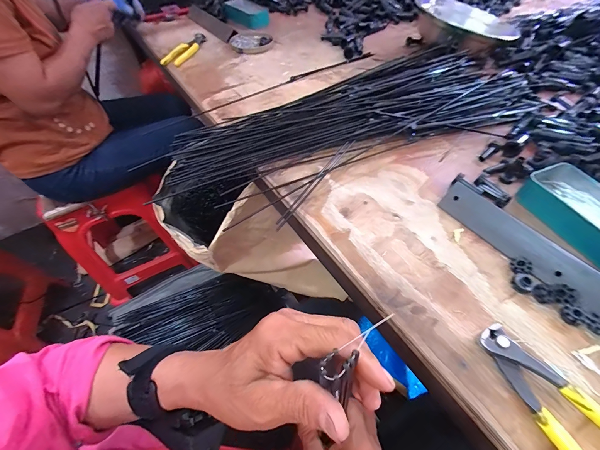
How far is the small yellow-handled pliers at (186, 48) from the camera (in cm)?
67.2
